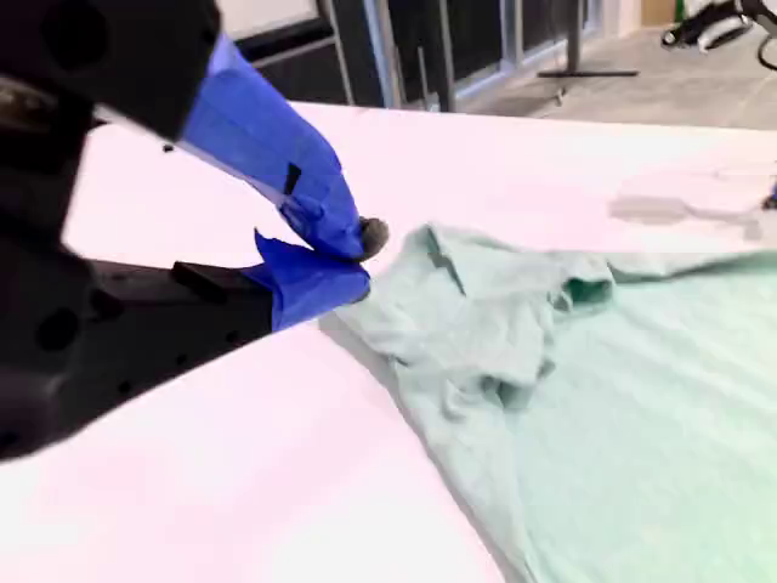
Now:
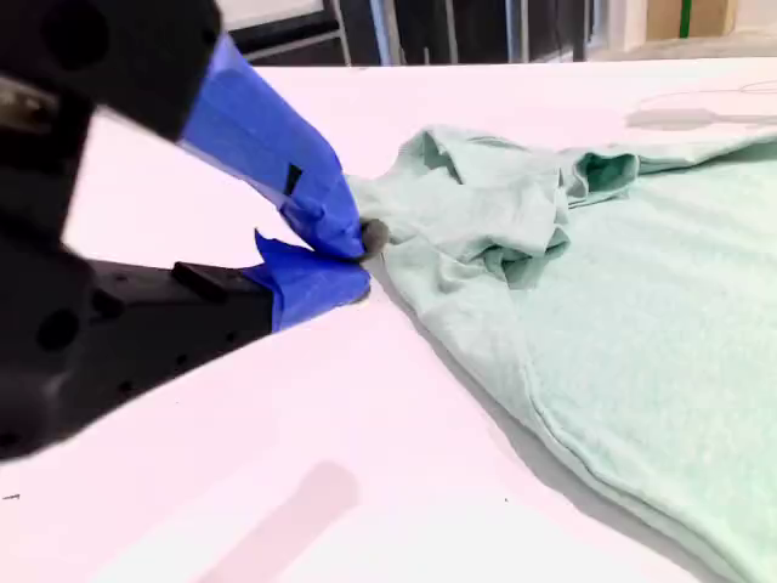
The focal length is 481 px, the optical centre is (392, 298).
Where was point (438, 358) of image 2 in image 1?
[447, 489]
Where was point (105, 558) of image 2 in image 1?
out of view
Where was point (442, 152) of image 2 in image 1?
[444, 254]
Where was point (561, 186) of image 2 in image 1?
[548, 302]
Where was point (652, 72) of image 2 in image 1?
[636, 140]
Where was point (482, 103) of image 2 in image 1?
[479, 169]
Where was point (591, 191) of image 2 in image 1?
[575, 305]
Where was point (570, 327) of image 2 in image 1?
[553, 463]
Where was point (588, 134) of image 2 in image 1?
[575, 223]
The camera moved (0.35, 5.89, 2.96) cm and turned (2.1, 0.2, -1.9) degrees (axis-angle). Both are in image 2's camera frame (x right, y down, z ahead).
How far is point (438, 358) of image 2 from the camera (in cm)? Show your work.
In image 1: (447, 489)
Lens distortion: small
Without the rotation = (447, 489) rotated by (-2.1, -0.2, 1.9) degrees = (439, 511)
Parallax in y = 511 - 358 = 153 px
Pixels from centre = 511 - 298 = 213 px
Depth = (focal length · move down - pixels from centre · move ahead) / parallax = (481 · 5.89 - 213 · 2.96) / 153 = (2833.09 - 630.48) / 153 = 2202.61 / 153 = 14.4 cm
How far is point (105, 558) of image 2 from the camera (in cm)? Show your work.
In image 1: out of view, so can't triangulate
Depth by eye ≈ 11.0 cm
